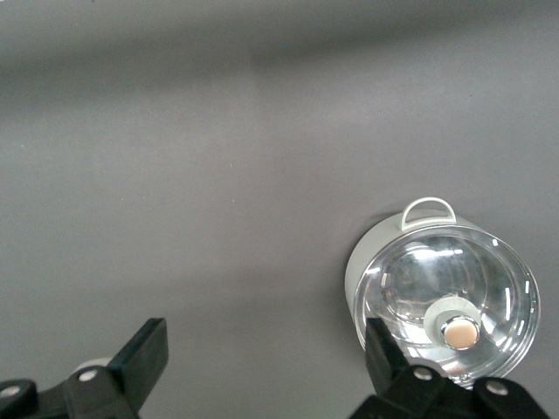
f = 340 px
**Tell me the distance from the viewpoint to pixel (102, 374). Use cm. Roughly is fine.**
11 centimeters.

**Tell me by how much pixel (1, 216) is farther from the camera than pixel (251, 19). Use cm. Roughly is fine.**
9 centimeters.

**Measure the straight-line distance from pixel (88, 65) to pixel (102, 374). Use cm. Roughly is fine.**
63 centimeters.

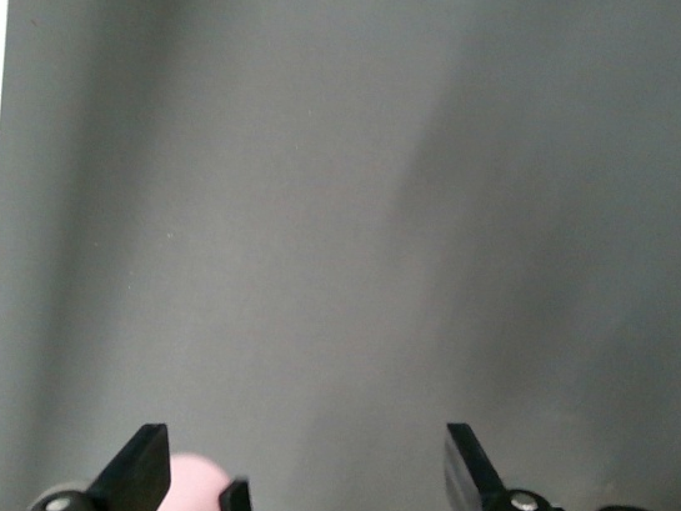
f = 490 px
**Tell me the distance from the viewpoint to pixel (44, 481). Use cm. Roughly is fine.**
79 centimeters.

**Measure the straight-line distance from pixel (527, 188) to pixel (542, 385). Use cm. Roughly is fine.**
28 centimeters.

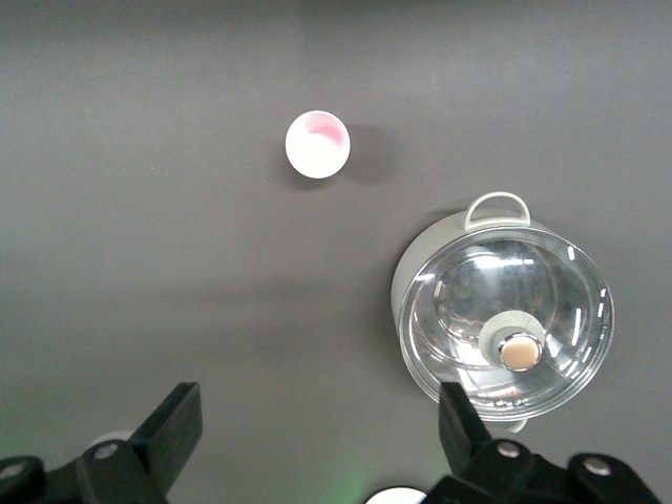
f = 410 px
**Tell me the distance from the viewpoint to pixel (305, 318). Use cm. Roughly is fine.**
62 centimeters.

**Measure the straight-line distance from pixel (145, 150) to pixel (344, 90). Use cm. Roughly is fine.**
29 centimeters.

